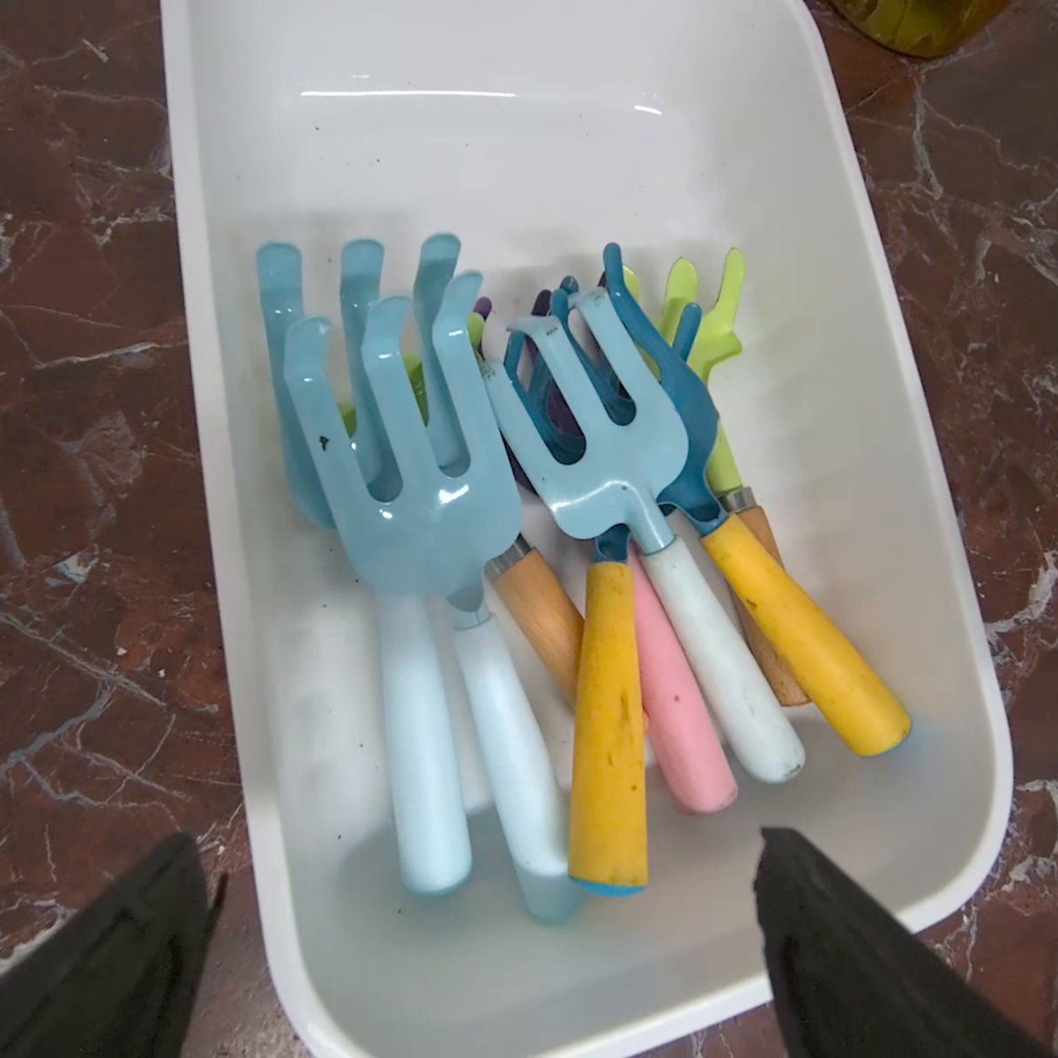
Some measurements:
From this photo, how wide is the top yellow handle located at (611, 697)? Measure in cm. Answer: 2.3
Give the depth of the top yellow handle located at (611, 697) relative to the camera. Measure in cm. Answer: 20.4
